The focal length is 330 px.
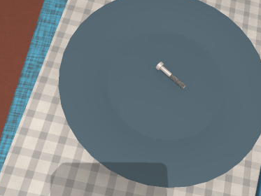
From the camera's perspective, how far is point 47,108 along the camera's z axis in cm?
34.2

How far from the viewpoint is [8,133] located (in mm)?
331

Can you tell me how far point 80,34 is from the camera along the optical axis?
0.359 m

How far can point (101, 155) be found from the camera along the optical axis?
314mm

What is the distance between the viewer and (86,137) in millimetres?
319

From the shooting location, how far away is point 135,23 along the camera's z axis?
0.376 m

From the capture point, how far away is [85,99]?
336mm

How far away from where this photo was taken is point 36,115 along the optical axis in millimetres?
339

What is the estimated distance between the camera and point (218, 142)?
1.081ft
